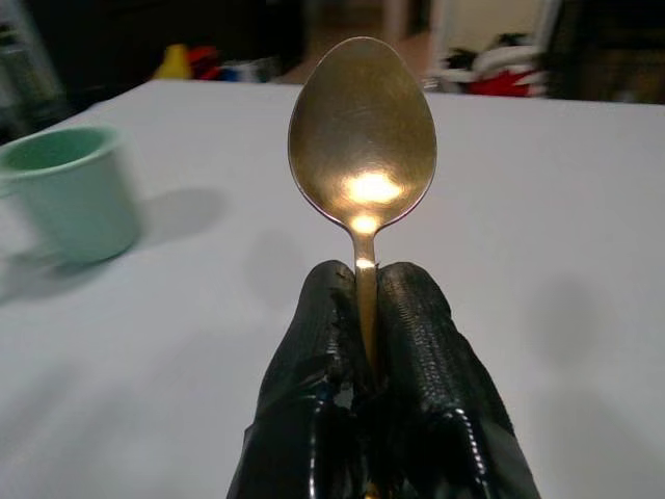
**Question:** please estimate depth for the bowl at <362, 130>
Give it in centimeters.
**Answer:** 12.1cm

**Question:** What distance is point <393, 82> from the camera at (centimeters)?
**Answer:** 12.2cm

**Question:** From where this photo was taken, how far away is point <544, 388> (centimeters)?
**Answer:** 20.8cm

